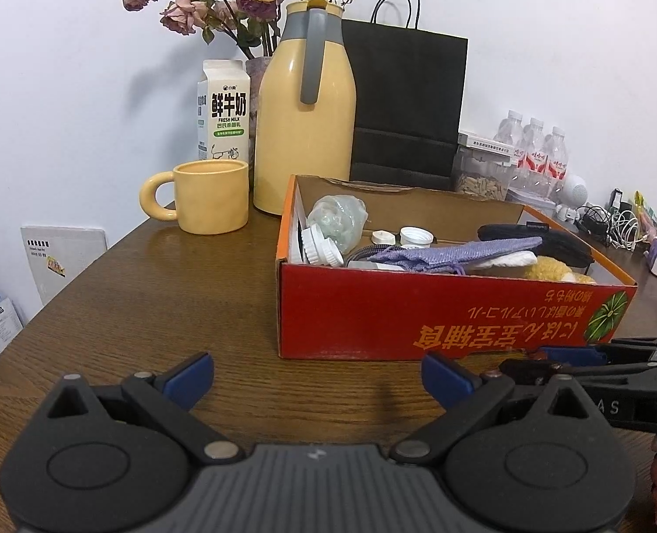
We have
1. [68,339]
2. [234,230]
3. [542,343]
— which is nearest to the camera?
[68,339]

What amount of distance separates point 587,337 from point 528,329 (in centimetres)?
9.0

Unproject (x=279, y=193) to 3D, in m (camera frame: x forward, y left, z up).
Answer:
(0.426, 0.065, 0.097)

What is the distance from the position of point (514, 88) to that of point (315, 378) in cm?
71.6

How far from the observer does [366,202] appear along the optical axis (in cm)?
38.8

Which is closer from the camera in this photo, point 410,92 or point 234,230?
point 234,230

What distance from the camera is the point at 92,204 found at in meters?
0.70

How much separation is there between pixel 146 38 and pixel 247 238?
60.1 cm

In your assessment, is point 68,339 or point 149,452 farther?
point 68,339

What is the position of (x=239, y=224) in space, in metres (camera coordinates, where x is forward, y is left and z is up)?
(0.391, 0.110, 0.052)

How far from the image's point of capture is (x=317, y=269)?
0.17 m

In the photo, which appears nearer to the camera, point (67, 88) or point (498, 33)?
point (498, 33)

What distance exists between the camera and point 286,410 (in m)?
0.17

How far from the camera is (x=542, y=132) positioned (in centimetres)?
57.7

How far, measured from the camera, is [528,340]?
213mm

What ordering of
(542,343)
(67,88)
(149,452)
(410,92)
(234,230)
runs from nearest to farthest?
(149,452) → (542,343) → (234,230) → (410,92) → (67,88)

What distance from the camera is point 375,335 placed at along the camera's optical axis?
0.643 feet

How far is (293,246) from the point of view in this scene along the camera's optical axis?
217 mm

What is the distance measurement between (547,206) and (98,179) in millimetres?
1044

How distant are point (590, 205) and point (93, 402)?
0.92 meters

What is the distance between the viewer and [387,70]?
478mm

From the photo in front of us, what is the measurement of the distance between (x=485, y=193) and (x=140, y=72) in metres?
0.78

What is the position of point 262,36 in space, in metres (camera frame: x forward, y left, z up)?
(0.438, 0.105, 0.384)
